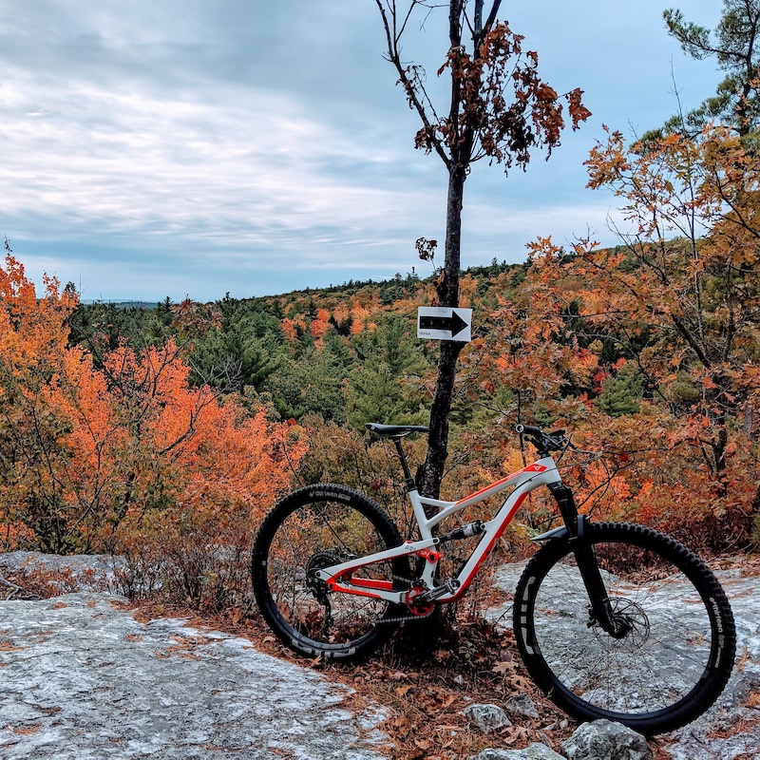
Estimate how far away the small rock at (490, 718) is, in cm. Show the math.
Opposite edges: (465, 717), (507, 717)
Actual span ≈ 20.3 cm
Span in pixels = 507 - 465 = 42 px
Focal length ≈ 600 px
Distance from the camera = focal length · actual span / span in pixels = 600 · 20.3 / 42 = 290.0 cm
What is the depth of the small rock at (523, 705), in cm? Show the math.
Opposite edges: (504, 705), (537, 711)
Actual span ≈ 17.8 cm
Span in pixels = √((537 - 504)² + (711 - 705)²) = 34 px
Distance from the camera = focal length · actual span / span in pixels = 600 · 17.8 / 34 = 314.1 cm
